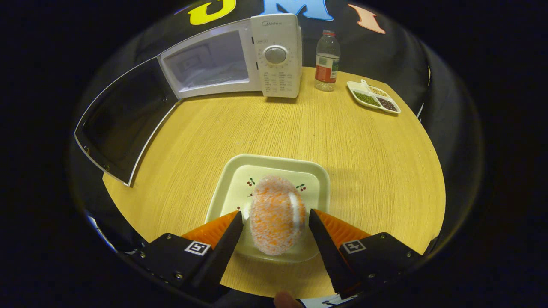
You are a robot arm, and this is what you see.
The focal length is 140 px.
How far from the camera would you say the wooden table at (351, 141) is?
21.3 cm
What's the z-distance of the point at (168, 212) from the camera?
16.2 cm
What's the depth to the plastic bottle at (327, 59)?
23.4 cm
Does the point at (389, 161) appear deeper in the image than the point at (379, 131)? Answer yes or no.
no
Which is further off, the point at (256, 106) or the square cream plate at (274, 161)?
the point at (256, 106)
